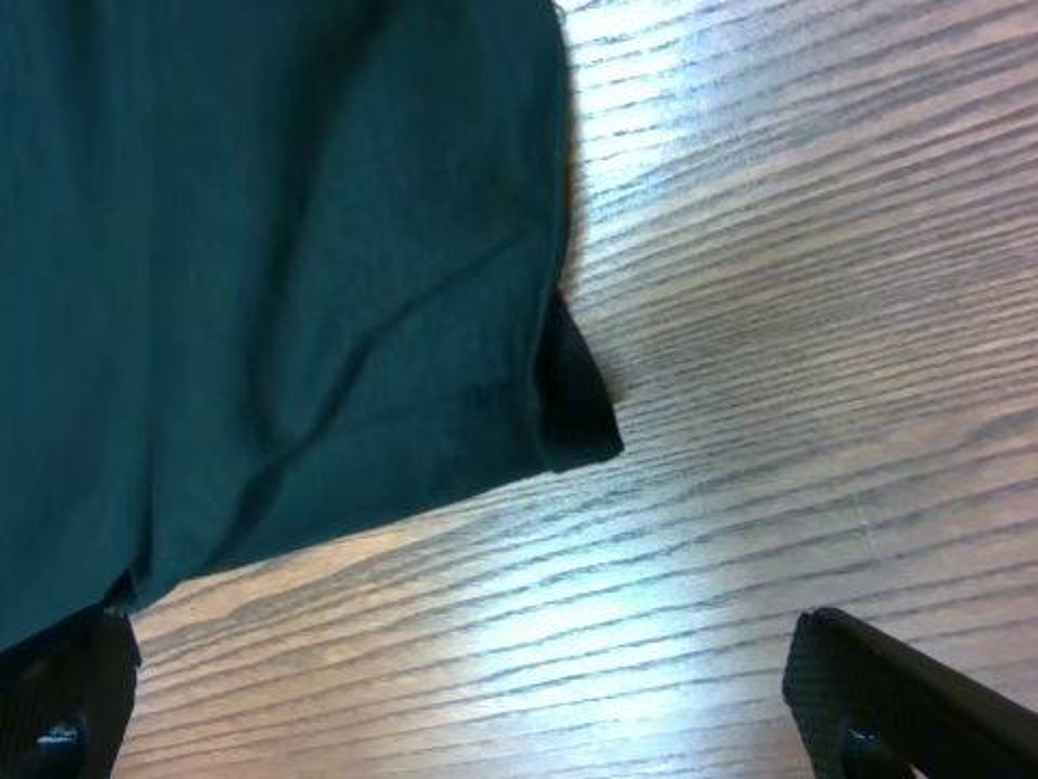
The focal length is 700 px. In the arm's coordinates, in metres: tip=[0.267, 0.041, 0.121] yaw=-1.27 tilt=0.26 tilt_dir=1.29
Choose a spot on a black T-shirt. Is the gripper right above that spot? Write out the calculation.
Black T-shirt: at (176, 336)
Going straight down, the gripper lands at: (553, 385)
Gap right in the image ≈ -0.131 m
Gap up in the image ≈ 0.007 m
Image right, in the arm's axes = (cos(yaw), sin(yaw)) = (cos(-1.27), sin(-1.27)) = (0.296, -0.955)
Image up, in the arm's axes = (-sin(yaw), cos(yaw)) = (0.955, 0.296)
Move = gap right × image right + gap up × image up = -0.131 × (0.296, -0.955) + 0.007 × (0.955, 0.296) = (-0.032, 0.127) m
New position = tip + move = (0.267, 0.041) + (-0.032, 0.127) = (0.235, 0.168) m
Length of the move = √((-0.032)² + 0.127²) = 0.131 m
Lined up (within 0.02 m)? 0.131 ≥ 0.02, so no
